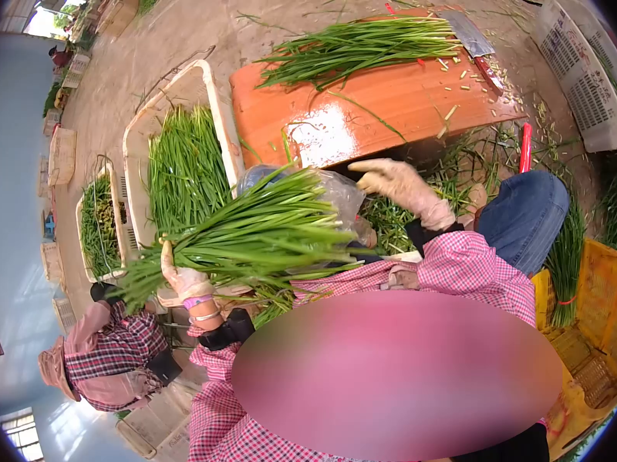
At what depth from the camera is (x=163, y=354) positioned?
795 millimetres

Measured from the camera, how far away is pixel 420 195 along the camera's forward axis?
0.34 meters

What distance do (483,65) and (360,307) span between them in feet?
2.06

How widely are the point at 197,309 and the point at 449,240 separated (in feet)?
1.31

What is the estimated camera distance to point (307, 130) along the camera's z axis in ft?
1.73

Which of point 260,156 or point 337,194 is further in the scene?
point 260,156

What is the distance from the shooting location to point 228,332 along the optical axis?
0.35 m

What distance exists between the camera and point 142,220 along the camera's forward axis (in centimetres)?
68.6

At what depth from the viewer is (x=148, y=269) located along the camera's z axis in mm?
359

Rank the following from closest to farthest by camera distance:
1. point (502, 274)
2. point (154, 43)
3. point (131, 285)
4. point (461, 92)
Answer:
1. point (502, 274)
2. point (131, 285)
3. point (461, 92)
4. point (154, 43)

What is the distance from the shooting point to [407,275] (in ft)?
1.33

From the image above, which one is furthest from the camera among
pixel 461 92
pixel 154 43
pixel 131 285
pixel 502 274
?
pixel 154 43

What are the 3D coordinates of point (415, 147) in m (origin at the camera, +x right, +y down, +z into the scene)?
(0.330, -0.252, 0.648)

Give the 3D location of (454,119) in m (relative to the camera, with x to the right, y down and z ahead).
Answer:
(0.329, -0.244, 0.417)

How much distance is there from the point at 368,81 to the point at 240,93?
13.91 inches

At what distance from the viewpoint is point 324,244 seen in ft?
1.30

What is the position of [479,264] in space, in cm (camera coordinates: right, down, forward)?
(24.7, 5.1, 27.8)

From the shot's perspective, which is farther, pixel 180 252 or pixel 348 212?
pixel 348 212

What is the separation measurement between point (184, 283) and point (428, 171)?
71.8cm

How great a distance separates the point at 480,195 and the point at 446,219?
18.40 inches

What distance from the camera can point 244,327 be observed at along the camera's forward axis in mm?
355

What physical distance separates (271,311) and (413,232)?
531mm

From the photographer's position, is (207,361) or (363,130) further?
(363,130)
